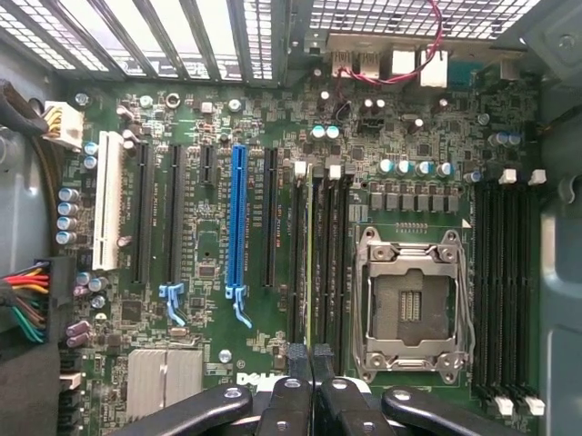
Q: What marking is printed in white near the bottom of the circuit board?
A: White lettering that appears to be the DELL brand name is printed there, partly covered by the gripper.
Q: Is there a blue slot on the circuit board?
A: Yes, there is.
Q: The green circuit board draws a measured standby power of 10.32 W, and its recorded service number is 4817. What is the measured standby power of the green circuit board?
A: The measured standby power of the green circuit board is 10.32 W.
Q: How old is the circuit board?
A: The photo cannot show its age.
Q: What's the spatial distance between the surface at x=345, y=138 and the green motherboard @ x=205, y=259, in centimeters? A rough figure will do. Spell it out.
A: twelve centimetres
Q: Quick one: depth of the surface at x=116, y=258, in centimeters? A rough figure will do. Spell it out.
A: twenty-three centimetres
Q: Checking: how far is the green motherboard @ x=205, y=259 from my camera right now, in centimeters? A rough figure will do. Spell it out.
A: twenty-four centimetres
